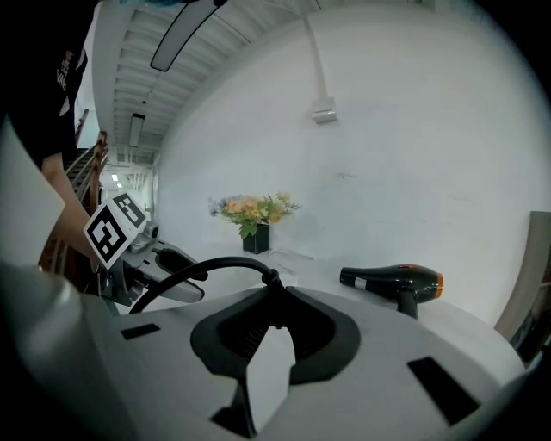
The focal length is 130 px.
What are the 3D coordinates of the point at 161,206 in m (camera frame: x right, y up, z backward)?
(-2.137, 0.265, -1.939)

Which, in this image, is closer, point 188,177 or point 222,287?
point 222,287

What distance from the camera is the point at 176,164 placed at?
1.392 meters

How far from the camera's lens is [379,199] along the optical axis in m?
0.366

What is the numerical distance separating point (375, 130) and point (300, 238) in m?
0.509

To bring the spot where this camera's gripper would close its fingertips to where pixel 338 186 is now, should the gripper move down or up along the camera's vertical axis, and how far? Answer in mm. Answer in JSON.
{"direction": "up", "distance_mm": 177}

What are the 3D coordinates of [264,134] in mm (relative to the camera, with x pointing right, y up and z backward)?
(-62, 443, -599)

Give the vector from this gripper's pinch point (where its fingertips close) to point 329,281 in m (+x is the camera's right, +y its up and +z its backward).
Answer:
(0.162, -0.127, -0.243)

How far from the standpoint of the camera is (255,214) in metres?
0.389

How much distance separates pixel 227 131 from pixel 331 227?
0.895m

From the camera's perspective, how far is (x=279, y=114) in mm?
545

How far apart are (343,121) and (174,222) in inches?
76.94

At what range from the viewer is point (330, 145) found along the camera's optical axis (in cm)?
43.8

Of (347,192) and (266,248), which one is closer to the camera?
(347,192)

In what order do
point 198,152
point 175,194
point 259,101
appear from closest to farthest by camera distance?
point 259,101 < point 198,152 < point 175,194

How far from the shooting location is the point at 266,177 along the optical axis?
608 mm

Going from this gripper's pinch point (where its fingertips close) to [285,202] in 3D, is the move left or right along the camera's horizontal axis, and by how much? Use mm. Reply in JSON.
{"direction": "right", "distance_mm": 36}

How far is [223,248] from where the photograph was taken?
24.52 inches

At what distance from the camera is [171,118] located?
1725mm

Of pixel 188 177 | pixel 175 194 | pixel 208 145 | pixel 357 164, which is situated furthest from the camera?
pixel 175 194

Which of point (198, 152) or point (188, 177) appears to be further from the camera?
point (188, 177)

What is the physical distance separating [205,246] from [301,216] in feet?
1.708

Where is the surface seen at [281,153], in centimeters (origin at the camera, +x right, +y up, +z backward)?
(2.4, 30.4, -55.3)

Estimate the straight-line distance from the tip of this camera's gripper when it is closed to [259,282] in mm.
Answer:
275

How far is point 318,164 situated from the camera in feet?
1.539

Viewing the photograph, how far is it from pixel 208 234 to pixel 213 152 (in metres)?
0.631

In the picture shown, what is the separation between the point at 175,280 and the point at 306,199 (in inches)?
19.24
